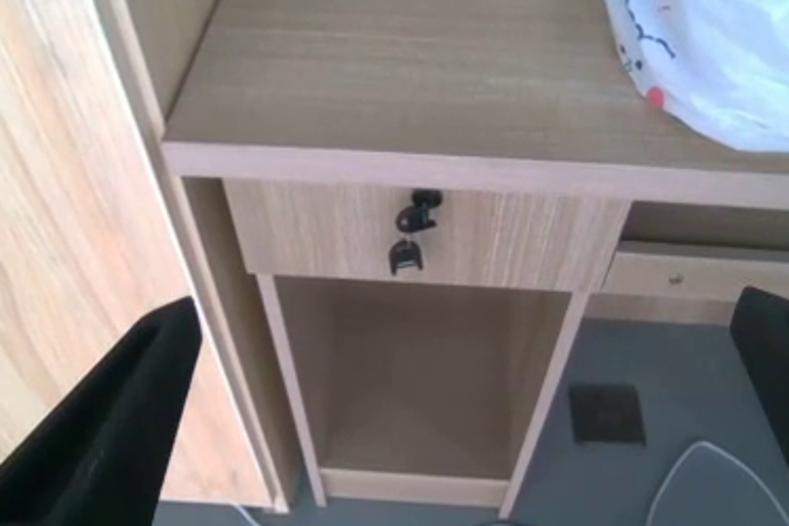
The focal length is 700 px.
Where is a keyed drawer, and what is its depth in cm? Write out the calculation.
Pixel: (509, 239)
Edges: (237, 226), (614, 246)
Apparent size = sqrt((614 - 237)^2 + (246 - 226)^2) = 378 px
True size: about 27.2 cm
Distance = focal length * true size / apparent size = 700 * 27.2 / 378 = 50.4 cm
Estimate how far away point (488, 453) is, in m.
0.936
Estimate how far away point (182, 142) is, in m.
0.428
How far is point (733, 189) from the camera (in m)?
0.434
